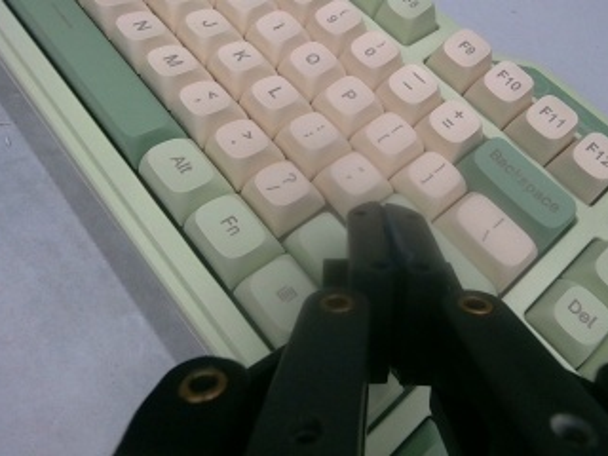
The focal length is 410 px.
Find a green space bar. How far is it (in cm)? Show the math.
Pixel: (130, 114)
Edge pixels: (72, 86), (117, 51)
Size in the image = sqrt((117 - 72)^2 + (86 - 51)^2) = 57 px
Real size: about 1.7 cm
Distance from the camera = focal length * real size / size in the image = 410 * 1.7 / 57 = 12.2 cm
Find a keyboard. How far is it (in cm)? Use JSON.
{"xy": [246, 114], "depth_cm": 12.9}
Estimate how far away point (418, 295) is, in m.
0.076
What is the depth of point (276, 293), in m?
0.100
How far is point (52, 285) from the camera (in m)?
0.119
